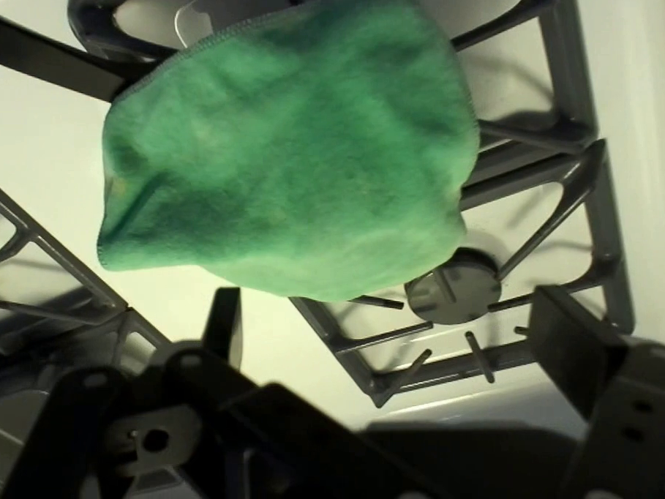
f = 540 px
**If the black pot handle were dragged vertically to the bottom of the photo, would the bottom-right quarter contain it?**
No.

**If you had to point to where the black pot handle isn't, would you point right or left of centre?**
Right.

